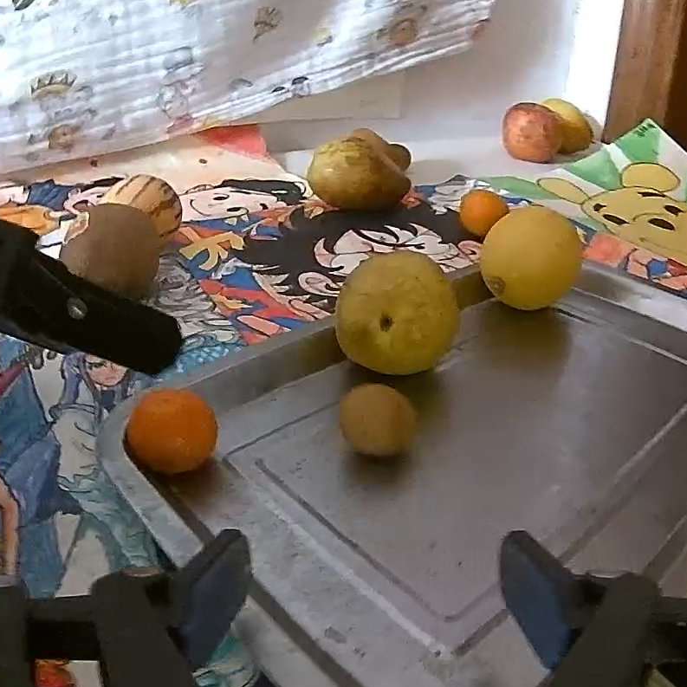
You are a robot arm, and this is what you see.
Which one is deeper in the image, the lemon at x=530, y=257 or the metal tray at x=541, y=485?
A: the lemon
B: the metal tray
A
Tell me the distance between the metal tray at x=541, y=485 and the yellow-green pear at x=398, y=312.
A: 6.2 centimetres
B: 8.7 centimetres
B
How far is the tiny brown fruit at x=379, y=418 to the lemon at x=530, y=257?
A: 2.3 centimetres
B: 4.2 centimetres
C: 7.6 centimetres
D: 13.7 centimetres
D
